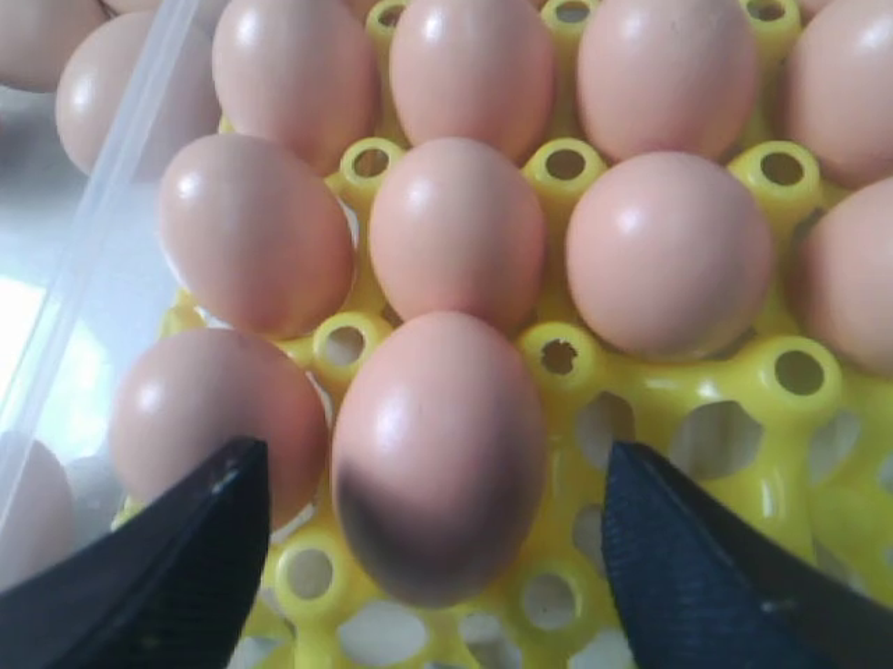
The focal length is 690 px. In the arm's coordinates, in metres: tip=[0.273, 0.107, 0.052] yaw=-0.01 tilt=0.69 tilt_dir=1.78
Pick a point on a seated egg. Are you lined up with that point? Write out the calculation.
Seated egg: pixel (440, 453)
Going straight down, the gripper lands at: (441, 488)
Error right in the picture ≈ 0.001 m
Error up in the picture ≈ 0.005 m
Picture right, in the arm's axes = (cos(yaw), sin(yaw)) = (cos(-0.01), sin(-0.01)) = (1.000, -0.010)
Picture up, in the arm's axes = (-sin(yaw), cos(yaw)) = (0.010, 1.000)
Move = error right * picture right + error up * picture up = 0.001 * (1.000, -0.010) + 0.005 * (0.010, 1.000) = (0.001, 0.005) m
Target = tip + move = (0.273, 0.107) + (0.001, 0.005) = (0.274, 0.112) m
Length of the move = sqrt(0.001^2 + 0.005^2) = 0.005 m
Lined up (within 0.02 m)? 0.005 < 0.02, so yes
